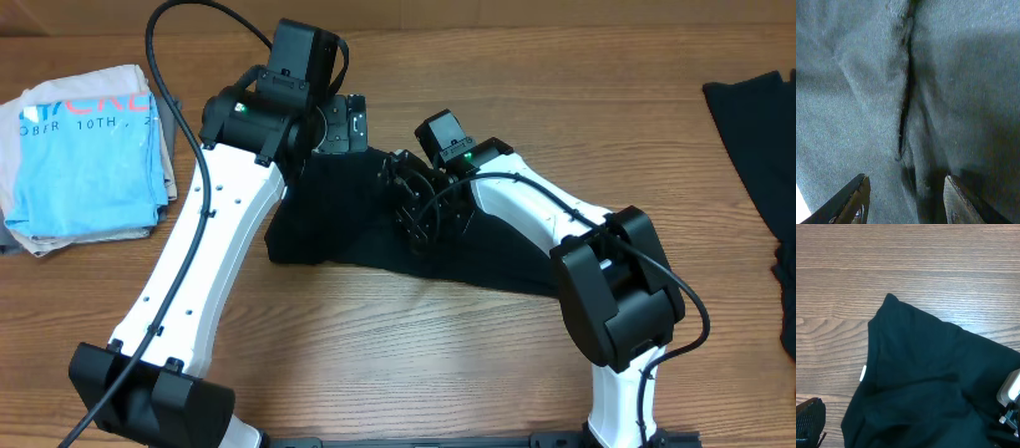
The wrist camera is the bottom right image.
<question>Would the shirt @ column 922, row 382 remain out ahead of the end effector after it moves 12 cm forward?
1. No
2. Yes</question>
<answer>2.</answer>
